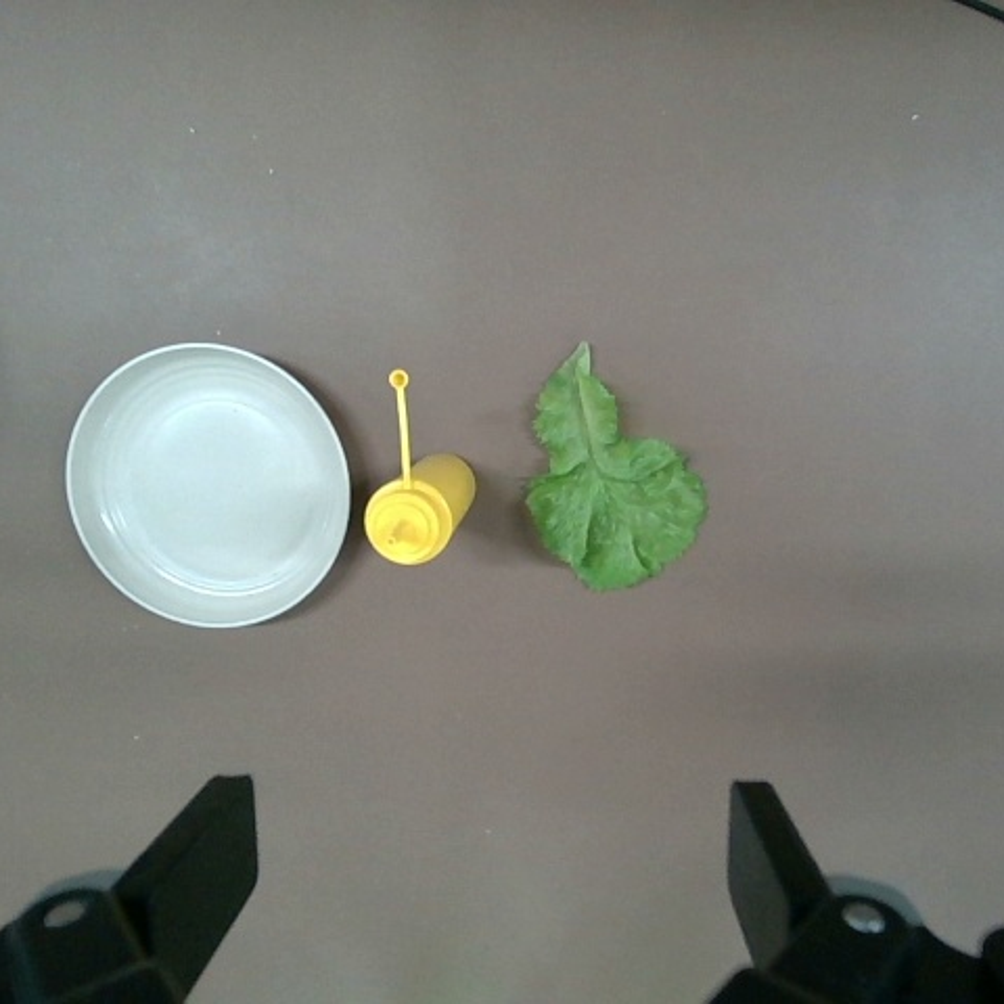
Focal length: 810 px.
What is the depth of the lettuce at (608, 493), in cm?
57.4
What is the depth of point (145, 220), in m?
0.55
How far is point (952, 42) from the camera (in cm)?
52.6
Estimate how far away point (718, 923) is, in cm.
63.7
